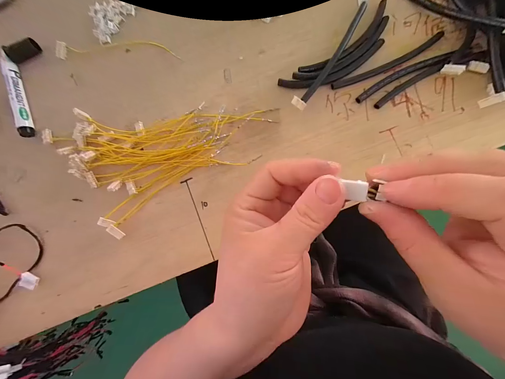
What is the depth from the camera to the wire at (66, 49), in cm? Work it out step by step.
Opposite edges: (55, 50), (171, 50)
Real size parallel to the image plane ≈ 15.0 cm
Size in pixels = 171 - 55 = 116 px
Focal length ≈ 220 px
Depth = focal length × real size / size in pixels = 220 × 15.0 / 116 = 28.4 cm
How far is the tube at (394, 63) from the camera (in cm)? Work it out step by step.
Opposite edges: (331, 89), (444, 34)
Real size parallel to the image plane ≈ 15.0 cm
Size in pixels = √((444 - 331)² + (89 - 34)²) = 126 px
Depth = focal length × real size / size in pixels = 220 × 15.0 / 126 = 26.2 cm
